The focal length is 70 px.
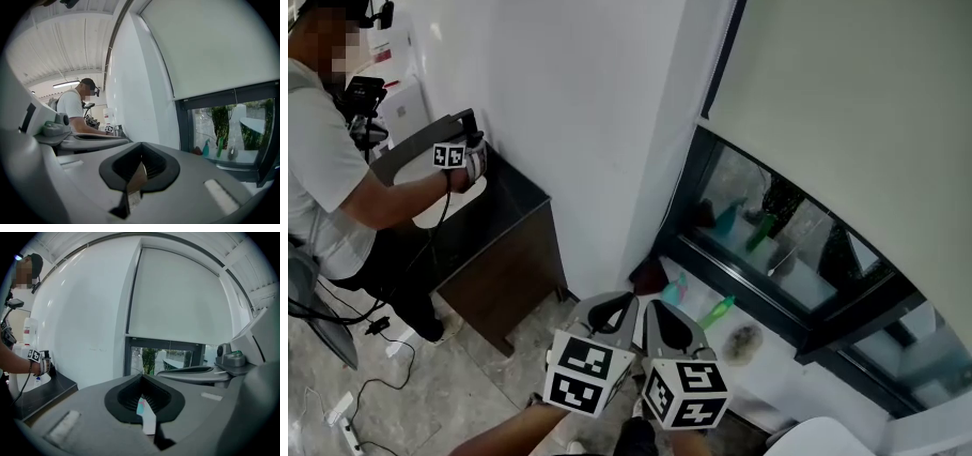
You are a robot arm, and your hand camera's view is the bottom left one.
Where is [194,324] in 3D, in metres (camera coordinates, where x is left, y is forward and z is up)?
(-0.479, 0.483, 0.172)

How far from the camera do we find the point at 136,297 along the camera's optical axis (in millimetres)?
478

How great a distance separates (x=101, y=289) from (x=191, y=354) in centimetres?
102.9

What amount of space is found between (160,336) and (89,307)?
51.5 centimetres

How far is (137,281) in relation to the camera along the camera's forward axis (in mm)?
471

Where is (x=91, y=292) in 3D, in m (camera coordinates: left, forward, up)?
(0.315, 0.296, 0.326)

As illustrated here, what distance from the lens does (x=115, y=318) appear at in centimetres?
30.5

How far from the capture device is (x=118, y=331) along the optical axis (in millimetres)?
355

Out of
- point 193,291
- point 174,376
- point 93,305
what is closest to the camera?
point 174,376

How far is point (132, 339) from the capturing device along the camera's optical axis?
0.580 meters

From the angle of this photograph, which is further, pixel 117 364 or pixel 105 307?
pixel 117 364

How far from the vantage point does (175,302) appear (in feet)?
1.558

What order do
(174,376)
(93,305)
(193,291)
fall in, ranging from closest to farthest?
(174,376) → (93,305) → (193,291)

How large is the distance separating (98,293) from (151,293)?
0.405m

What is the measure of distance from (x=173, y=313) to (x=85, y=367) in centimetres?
72.6

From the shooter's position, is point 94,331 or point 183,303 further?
point 183,303

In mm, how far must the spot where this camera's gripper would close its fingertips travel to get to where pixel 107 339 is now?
272

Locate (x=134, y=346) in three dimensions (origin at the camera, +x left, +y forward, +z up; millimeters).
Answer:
(56, 585, -24)

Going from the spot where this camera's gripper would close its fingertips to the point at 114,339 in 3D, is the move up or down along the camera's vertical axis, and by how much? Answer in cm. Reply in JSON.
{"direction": "up", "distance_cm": 7.3}

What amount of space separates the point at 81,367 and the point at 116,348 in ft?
0.863

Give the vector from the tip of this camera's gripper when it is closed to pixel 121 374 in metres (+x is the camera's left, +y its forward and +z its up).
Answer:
(0.167, 0.391, -0.207)

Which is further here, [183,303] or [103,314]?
[183,303]

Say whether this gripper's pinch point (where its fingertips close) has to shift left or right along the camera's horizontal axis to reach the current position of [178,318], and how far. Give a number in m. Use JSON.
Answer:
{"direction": "right", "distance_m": 0.299}

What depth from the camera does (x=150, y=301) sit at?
0.477m

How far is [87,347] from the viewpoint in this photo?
1.008 ft

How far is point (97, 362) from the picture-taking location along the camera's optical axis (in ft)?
1.020

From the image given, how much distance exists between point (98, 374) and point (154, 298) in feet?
2.169
